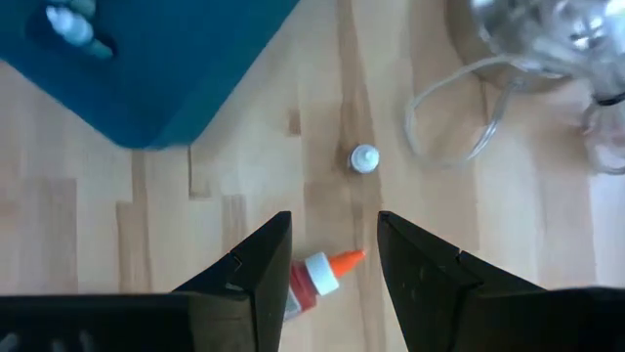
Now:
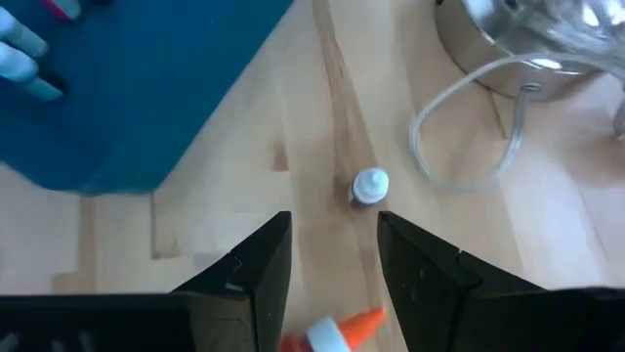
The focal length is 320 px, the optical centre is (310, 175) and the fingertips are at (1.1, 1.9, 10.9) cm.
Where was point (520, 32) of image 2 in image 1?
[514, 33]
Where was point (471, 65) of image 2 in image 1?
[469, 55]
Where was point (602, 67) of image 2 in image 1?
[572, 76]
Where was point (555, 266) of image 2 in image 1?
[503, 233]
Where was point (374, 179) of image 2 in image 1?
[367, 156]
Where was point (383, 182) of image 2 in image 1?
[374, 158]
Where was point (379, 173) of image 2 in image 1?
[372, 151]
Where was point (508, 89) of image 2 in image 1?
[498, 81]
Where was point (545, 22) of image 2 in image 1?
[535, 28]
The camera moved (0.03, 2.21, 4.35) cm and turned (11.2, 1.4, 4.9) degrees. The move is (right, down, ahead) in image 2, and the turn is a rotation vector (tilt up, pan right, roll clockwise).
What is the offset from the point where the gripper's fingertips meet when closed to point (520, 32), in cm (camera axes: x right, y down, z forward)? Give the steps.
Same point in image 1: (514, 33)
Lens distortion: small
Without the rotation = (514, 33) rotated by (-11.2, -1.4, -4.9) degrees = (481, 89)
Parallax in y = 89 - 32 = 57 px
Pixels from centre = 89 - 175 = -86 px
Depth = (focal length * move down - pixels from centre * move ahead) / parallax = (320 * 2.21 - (-86) * 4.35) / 57 = (707.2 - (-374.1)) / 57 = 1081.3 / 57 = 19.0 cm
Right of the camera ~ 12.7 cm
Down from the camera ~ -8.5 cm
Offset = (right, down, depth) - fingertips = (12.7, -8.5, 19.0) - (1.1, 1.9, 10.9) = (11.6, -10.4, 8.1) cm
Between the fingers? no
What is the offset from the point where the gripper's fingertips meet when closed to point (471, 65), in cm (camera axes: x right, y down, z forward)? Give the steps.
Same point in image 1: (469, 55)
Lens distortion: small
Without the rotation = (469, 55) rotated by (-11.2, -1.4, -4.9) degrees = (444, 111)
Parallax in y = 111 - 65 = 46 px
Pixels from centre = 111 - 175 = -64 px
Depth = (focal length * move down - pixels from centre * move ahead) / parallax = (320 * 2.21 - (-64) * 4.35) / 46 = (707.2 - (-278.4)) / 46 = 985.6 / 46 = 21.4 cm
Right of the camera ~ 10.9 cm
Down from the camera ~ -7.5 cm
Offset = (right, down, depth) - fingertips = (10.9, -7.5, 21.4) - (1.1, 1.9, 10.9) = (9.8, -9.4, 10.5) cm
Between the fingers? no
